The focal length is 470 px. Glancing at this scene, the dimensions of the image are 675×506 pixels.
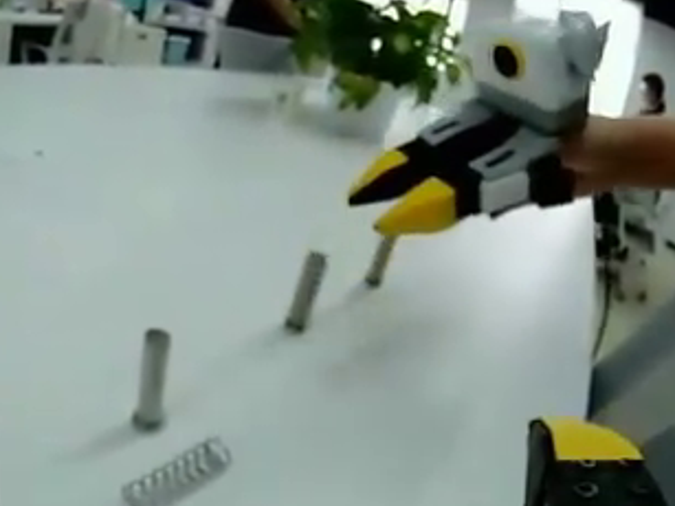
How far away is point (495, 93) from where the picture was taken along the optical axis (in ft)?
0.968

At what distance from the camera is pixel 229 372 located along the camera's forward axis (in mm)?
262

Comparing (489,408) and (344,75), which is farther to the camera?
(344,75)

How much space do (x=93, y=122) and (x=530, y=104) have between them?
0.592 metres

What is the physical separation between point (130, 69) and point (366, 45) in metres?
0.639

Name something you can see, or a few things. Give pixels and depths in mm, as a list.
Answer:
- bare pin (152, 377): 191 mm
- loose spring (174, 476): 185 mm

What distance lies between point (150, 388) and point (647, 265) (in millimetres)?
4323

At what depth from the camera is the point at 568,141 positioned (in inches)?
10.99

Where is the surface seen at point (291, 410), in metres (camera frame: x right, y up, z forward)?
(-0.024, -0.089, 0.251)

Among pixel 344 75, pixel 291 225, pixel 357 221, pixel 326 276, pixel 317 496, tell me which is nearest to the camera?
pixel 317 496

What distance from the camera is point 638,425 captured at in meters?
0.302

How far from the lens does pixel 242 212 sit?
46.6 centimetres

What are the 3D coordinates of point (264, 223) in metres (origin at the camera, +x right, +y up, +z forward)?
(-0.072, 0.029, 0.455)

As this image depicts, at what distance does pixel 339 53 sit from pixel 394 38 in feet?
0.373

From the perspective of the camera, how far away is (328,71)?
872 millimetres

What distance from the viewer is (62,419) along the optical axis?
189 millimetres

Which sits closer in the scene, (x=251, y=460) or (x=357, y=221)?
(x=251, y=460)

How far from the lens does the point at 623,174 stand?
0.981 ft
